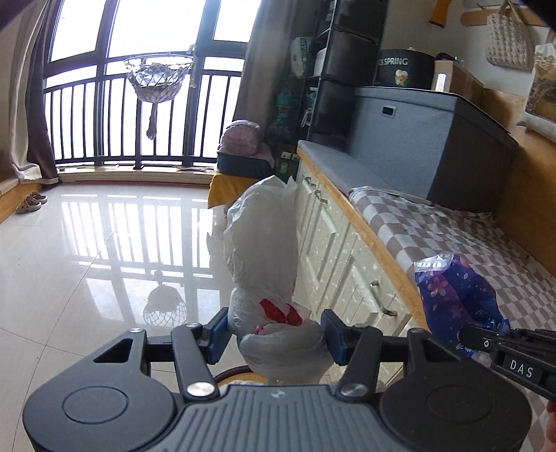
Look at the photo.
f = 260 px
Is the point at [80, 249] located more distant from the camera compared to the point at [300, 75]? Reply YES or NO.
NO

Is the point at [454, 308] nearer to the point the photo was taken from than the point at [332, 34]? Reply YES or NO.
YES

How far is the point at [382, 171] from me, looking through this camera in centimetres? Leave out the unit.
89.2

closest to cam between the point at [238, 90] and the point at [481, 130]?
point at [481, 130]

